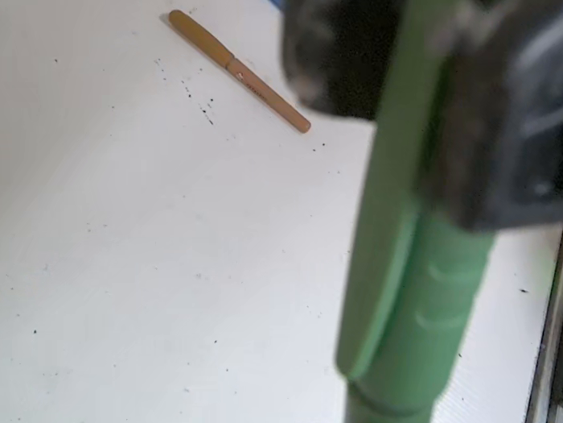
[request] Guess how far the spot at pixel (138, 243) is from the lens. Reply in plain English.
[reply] The distance between the lens and the spot at pixel (138, 243) is 36.4 cm.
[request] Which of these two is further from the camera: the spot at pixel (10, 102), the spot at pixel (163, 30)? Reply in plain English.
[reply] Comparing how far the spot at pixel (10, 102) and the spot at pixel (163, 30) are from the camera, the farther is the spot at pixel (163, 30).
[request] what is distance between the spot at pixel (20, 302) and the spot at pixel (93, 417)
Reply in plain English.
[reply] The distance separating the spot at pixel (20, 302) and the spot at pixel (93, 417) is roughly 7.2 cm.
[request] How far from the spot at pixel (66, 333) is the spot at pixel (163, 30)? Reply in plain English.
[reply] Measured point to point, the spot at pixel (163, 30) and the spot at pixel (66, 333) are 22.7 cm apart.
